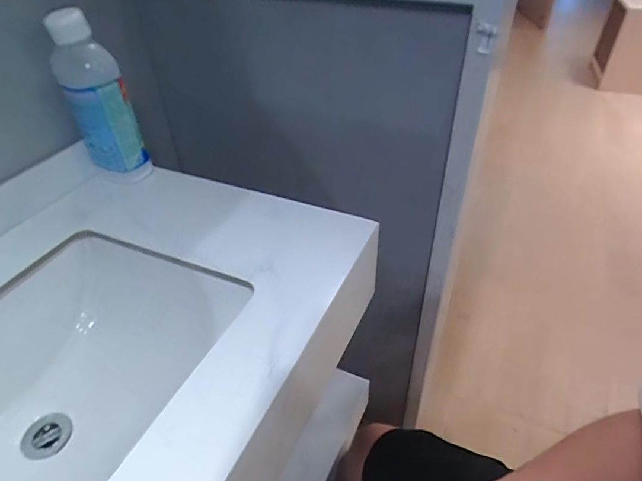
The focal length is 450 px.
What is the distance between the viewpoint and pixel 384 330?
1.158 m

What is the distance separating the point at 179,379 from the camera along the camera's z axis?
59.1 centimetres

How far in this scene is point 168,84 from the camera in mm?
866

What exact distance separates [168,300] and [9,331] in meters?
0.215

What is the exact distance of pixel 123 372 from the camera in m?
0.613

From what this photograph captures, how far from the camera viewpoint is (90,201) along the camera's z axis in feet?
2.385

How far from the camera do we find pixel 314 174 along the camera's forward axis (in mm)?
966

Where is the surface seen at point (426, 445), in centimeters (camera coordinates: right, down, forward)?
(15.5, 30.1, 65.5)

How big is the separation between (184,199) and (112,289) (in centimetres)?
17.0

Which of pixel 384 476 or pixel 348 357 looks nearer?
pixel 384 476

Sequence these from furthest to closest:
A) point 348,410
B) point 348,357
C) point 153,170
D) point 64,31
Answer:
point 348,357, point 348,410, point 153,170, point 64,31

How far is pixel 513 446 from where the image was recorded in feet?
3.858

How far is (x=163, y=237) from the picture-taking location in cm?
64.6

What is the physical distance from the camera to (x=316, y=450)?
0.817 metres

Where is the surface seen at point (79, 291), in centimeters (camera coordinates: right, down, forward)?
(-34.4, 7.3, 64.7)

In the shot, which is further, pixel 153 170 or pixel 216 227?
pixel 153 170

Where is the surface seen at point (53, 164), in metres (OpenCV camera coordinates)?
(-0.408, -0.114, 0.697)

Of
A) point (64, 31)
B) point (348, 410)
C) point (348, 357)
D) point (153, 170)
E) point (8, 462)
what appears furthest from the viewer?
point (348, 357)

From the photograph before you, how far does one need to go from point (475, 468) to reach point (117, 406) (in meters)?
0.493

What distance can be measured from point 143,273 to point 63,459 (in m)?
0.249

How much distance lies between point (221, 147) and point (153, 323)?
450mm

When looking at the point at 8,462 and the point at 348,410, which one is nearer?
the point at 8,462

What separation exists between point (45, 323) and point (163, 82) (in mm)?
482
